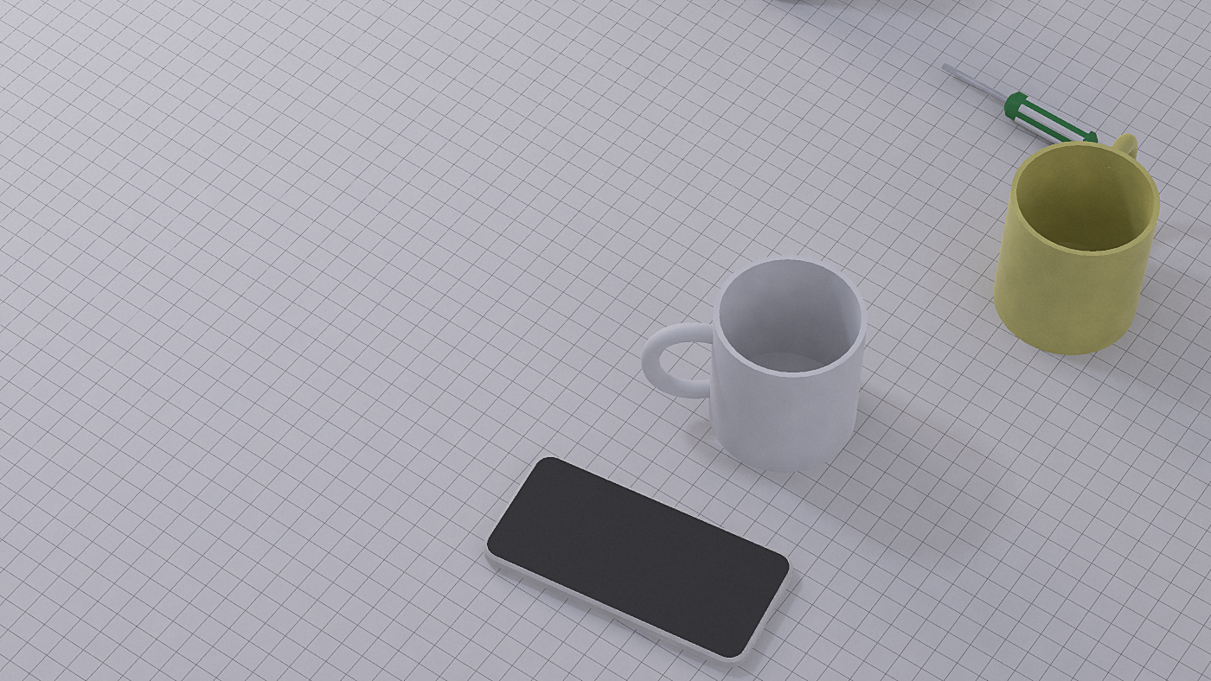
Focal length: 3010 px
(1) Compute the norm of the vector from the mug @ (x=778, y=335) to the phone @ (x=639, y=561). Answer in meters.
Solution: 0.16
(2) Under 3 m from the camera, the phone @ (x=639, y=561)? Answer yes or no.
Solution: Yes
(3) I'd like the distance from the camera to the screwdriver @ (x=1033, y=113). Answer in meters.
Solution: 1.71
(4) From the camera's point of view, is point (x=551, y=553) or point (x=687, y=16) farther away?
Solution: point (x=687, y=16)
